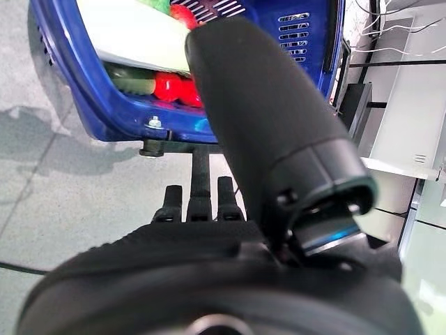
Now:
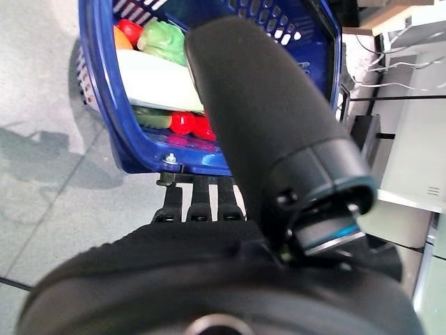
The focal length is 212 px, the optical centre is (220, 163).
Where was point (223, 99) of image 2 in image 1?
on the gripper
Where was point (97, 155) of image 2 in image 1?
[75, 125]
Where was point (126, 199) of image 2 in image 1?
[112, 173]
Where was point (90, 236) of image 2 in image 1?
[77, 212]
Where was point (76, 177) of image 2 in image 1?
[54, 150]
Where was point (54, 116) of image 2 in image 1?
[19, 80]
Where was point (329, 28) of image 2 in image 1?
out of view
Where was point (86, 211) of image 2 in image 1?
[69, 186]
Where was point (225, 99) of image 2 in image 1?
on the gripper
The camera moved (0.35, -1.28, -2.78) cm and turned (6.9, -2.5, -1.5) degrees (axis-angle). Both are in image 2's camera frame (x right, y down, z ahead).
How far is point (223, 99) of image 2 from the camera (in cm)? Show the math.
In image 1: it moves with the camera, so can't triangulate
Depth ≈ 6.2 cm
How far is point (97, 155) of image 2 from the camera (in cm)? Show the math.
In image 1: (75, 125)
Lens distortion: small
Without the rotation = (75, 125) rotated by (-6.9, 2.5, 1.5) degrees = (91, 148)
Shift in y = 148 - 155 = -7 px, too small to triangulate
Depth ≈ 45.9 cm
